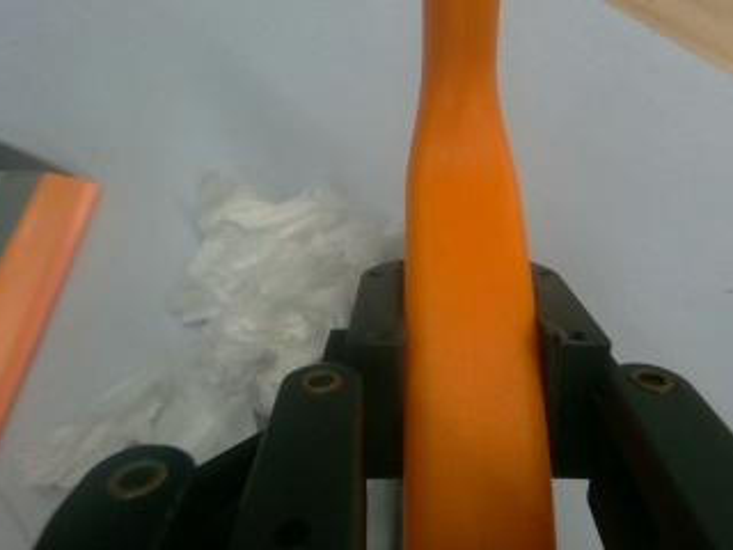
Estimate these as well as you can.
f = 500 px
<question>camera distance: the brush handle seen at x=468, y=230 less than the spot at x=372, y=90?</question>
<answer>yep</answer>
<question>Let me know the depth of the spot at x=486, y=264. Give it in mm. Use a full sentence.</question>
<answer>The distance from the camera to the spot at x=486, y=264 is 89 millimeters.</answer>
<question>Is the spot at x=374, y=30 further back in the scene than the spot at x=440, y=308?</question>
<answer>yep</answer>
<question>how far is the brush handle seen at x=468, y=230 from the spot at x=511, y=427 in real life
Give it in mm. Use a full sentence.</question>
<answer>A straight line from the spot at x=511, y=427 to the brush handle seen at x=468, y=230 would be 37 millimeters long.</answer>
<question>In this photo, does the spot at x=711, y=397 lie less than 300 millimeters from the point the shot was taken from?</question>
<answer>yep</answer>
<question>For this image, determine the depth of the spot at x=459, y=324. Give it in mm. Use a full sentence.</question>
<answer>The camera depth at the spot at x=459, y=324 is 83 millimeters.</answer>
